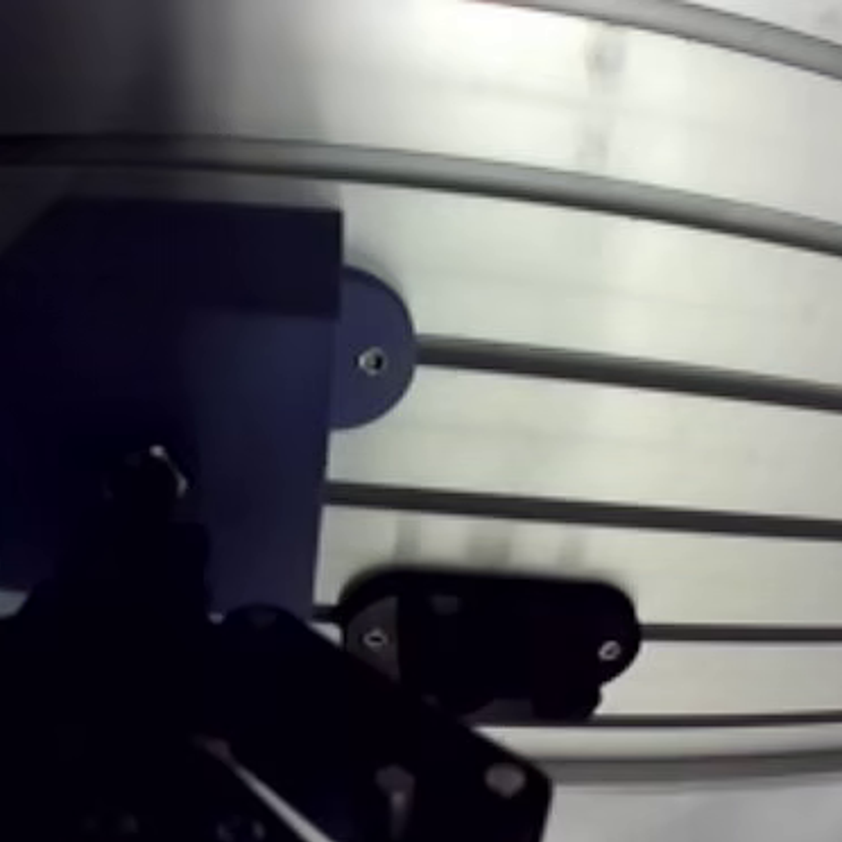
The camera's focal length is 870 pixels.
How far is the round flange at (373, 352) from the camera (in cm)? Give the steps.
Physical span ~ 3.9 cm
Edge pixels: (371, 418), (377, 278)
Span in pixels = sqrt((377 - 371)**2 + (418 - 278)**2) = 140 px
Depth = focal length * physical span / span in pixels = 870 * 3.9 / 140 = 24.2 cm
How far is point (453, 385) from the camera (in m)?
0.239
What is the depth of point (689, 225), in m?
0.210
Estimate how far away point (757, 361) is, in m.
0.228
